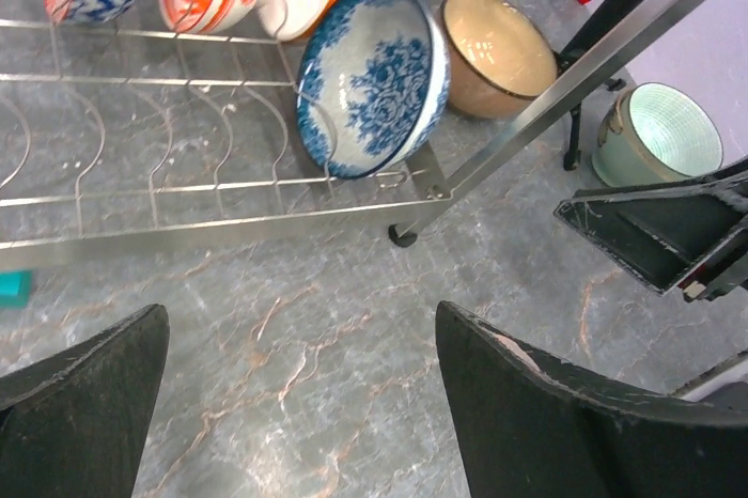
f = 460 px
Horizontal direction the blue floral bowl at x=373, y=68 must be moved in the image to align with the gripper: left.
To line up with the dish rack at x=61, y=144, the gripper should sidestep left.
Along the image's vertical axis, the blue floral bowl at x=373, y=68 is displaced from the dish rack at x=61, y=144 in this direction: up.
